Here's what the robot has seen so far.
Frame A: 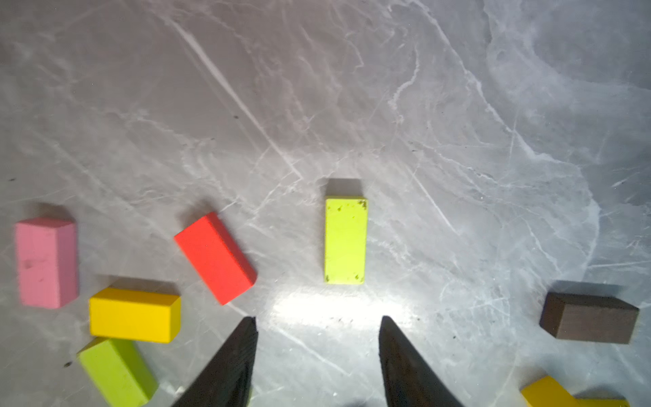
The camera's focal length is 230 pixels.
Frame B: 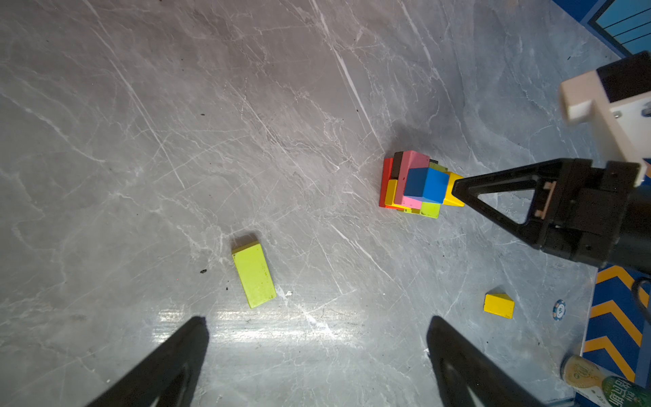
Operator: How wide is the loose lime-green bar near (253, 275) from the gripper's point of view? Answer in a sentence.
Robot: The breadth of the loose lime-green bar near (253, 275) is about 0.029 meters.
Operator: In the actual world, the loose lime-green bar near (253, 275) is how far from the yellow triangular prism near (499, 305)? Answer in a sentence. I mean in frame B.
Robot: From the loose lime-green bar near (253, 275) to the yellow triangular prism near (499, 305) it is 0.408 meters.
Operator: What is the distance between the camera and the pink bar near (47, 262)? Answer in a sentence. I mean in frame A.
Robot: The image puts the pink bar near (47, 262) at a depth of 0.167 meters.
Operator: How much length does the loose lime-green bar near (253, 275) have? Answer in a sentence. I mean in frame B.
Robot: The longest measurement of the loose lime-green bar near (253, 275) is around 0.062 meters.
